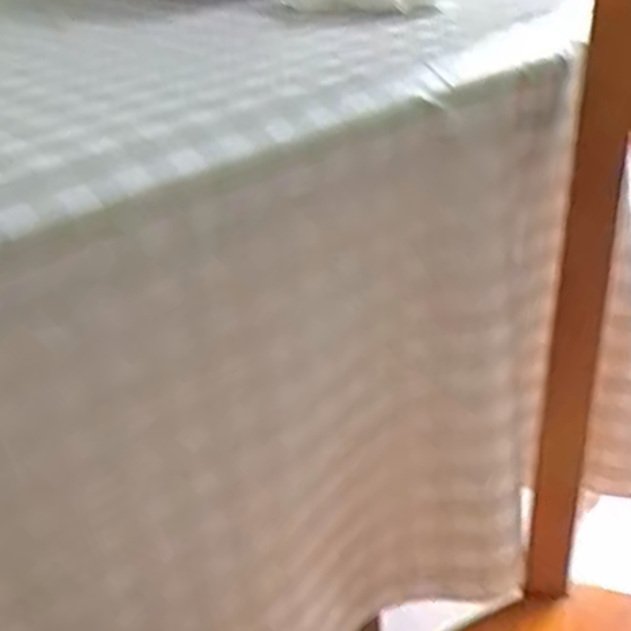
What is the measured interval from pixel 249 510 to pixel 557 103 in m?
0.270

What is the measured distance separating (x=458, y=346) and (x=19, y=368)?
23.2cm

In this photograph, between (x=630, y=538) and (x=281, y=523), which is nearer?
(x=281, y=523)

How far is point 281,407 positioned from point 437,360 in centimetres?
10.3

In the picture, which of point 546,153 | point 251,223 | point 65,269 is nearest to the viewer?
point 65,269

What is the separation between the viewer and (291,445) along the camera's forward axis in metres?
0.412

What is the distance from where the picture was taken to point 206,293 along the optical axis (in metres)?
0.358

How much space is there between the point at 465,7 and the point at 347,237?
0.214 meters

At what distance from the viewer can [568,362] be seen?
0.518 metres

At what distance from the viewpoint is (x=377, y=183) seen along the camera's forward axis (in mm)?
401

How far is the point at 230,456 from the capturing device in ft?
1.273

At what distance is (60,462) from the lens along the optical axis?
13.02 inches

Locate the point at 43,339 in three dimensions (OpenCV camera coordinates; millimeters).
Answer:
(-91, 8, 319)

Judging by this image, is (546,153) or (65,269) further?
(546,153)

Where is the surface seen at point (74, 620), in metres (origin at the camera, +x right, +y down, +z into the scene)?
(-0.092, 0.116, 0.359)

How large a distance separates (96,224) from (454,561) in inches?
11.41

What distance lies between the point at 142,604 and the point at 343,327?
14.2 centimetres

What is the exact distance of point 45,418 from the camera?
0.323 metres

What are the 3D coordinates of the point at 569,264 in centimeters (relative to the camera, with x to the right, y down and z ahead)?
(13.4, -2.7, 50.2)

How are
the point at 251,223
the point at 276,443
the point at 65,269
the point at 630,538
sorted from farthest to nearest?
the point at 630,538, the point at 276,443, the point at 251,223, the point at 65,269

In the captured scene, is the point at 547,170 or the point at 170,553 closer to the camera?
the point at 170,553

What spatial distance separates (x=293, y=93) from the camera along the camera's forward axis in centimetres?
40.6

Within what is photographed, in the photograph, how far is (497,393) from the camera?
1.606 ft
